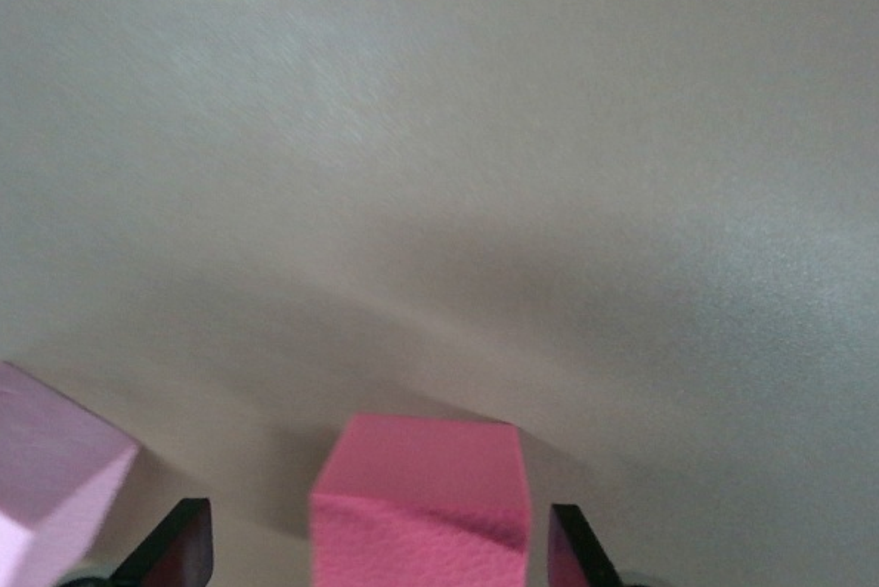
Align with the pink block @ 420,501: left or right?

right

